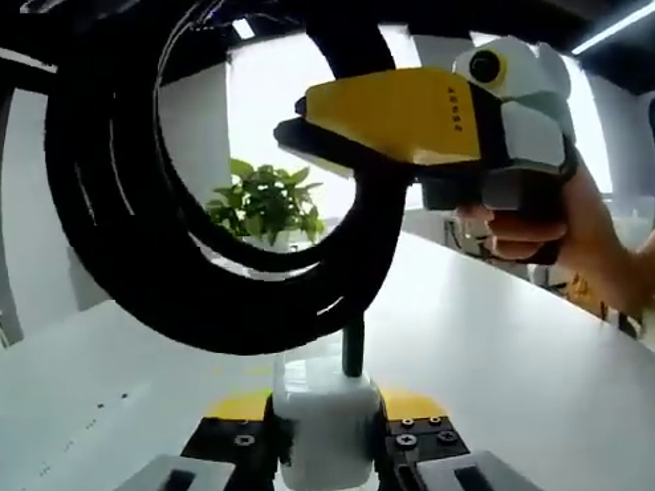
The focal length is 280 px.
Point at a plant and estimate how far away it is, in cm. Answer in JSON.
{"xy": [267, 203], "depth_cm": 75.2}
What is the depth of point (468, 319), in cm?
34.1
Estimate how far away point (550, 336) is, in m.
0.237
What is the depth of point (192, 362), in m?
0.319
